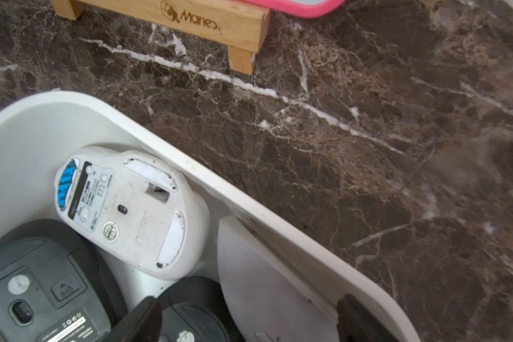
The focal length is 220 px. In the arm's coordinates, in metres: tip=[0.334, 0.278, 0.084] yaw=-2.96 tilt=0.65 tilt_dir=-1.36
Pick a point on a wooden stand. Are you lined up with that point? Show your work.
Wooden stand: pixel (231, 22)
Spot straight below the gripper: (247, 297)
Offset right in the picture ≈ -0.010 m
Offset up in the picture ≈ 0.139 m
Picture right, in the arm's axes = (cos(yaw), sin(yaw)) = (cos(-2.96), sin(-2.96)) = (-0.984, -0.181)
Picture up, in the arm's axes = (-sin(yaw), cos(yaw)) = (0.181, -0.984)
Move = offset right × picture right + offset up × picture up = -0.010 × (-0.984, -0.181) + 0.139 × (0.181, -0.984) = (0.035, -0.135) m
Goal = tip + move = (0.334, 0.278) + (0.035, -0.135) = (0.369, 0.143) m
Distance to move = √(0.035² + (-0.135)²) = 0.139 m
Lined up (within 0.02 m)? 0.139 ≥ 0.02, so no
